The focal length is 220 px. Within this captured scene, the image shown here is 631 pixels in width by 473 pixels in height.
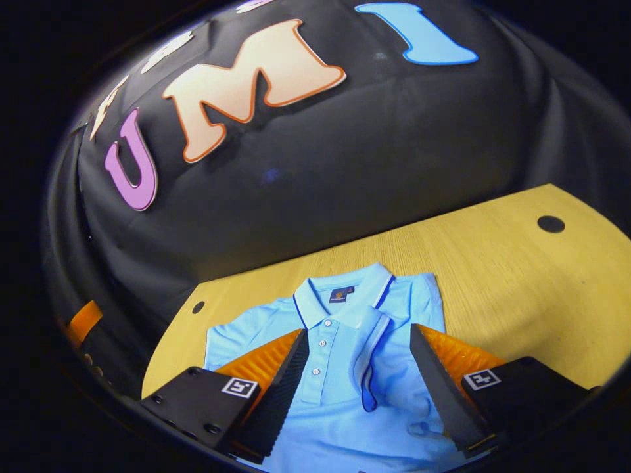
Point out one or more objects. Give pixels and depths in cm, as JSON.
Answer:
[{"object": "light blue polo shirt", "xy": [336, 400], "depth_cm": 15.7}, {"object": "yellow wooden table", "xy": [526, 295], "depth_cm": 14.0}]

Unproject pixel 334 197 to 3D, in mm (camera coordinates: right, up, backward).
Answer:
(35, 83, -384)

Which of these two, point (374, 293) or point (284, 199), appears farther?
point (284, 199)

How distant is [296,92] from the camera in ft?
0.921

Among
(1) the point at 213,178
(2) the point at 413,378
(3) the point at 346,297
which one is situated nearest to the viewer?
(2) the point at 413,378

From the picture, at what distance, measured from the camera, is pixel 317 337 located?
0.252 m

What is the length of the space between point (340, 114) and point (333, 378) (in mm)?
428

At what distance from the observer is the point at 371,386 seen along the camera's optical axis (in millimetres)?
144

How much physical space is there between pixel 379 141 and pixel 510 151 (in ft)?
0.968

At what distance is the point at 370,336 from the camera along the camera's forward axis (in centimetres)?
20.6

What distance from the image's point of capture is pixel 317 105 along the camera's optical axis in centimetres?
29.1

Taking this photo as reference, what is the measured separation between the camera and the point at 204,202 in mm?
425

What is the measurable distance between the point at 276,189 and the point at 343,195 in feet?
0.420

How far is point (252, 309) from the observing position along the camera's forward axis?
0.379 meters

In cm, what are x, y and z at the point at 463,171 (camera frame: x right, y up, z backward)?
(27.4, 14.7, -30.8)

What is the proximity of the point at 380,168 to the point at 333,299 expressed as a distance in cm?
26.2

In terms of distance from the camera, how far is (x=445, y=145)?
29.0 cm

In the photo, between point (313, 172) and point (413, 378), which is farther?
point (313, 172)
